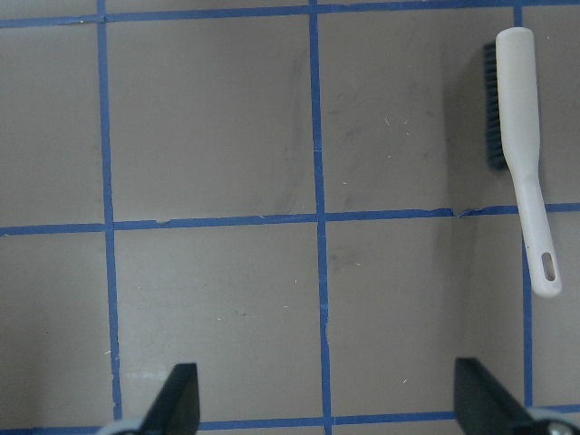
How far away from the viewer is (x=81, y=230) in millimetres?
484

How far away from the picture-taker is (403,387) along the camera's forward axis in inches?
19.41

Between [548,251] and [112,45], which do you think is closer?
[548,251]

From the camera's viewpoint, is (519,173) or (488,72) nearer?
(519,173)

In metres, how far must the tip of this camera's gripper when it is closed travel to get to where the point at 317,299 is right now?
0.33

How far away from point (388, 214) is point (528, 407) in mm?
286

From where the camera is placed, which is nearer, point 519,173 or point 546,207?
point 519,173

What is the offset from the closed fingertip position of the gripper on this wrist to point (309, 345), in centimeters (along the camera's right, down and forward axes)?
(0.6, 9.4, 33.1)

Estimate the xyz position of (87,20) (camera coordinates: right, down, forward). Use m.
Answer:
(-0.238, -0.223, 0.477)

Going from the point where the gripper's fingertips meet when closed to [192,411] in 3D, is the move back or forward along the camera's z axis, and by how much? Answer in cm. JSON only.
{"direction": "back", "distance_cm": 2.3}

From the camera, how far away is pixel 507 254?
49.1cm

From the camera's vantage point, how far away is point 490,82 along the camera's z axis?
1.586 feet

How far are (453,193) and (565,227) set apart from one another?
5.50 inches

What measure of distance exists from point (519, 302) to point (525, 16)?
1.092 ft

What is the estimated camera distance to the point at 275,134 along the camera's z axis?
0.48 meters

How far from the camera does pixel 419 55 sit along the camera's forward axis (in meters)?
0.48

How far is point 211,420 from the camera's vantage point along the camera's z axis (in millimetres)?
492

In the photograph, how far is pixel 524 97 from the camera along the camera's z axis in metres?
0.43

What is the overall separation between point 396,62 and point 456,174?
146mm

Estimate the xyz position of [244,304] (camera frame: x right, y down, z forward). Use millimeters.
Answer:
(-60, 104, 489)

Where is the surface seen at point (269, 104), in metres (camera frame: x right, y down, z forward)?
(-0.030, -0.127, 0.483)

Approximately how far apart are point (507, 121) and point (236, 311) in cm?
36.2

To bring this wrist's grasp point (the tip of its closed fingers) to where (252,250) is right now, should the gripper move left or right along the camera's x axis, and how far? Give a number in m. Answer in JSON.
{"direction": "left", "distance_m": 0.061}

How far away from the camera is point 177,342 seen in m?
0.49

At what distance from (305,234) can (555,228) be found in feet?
0.96
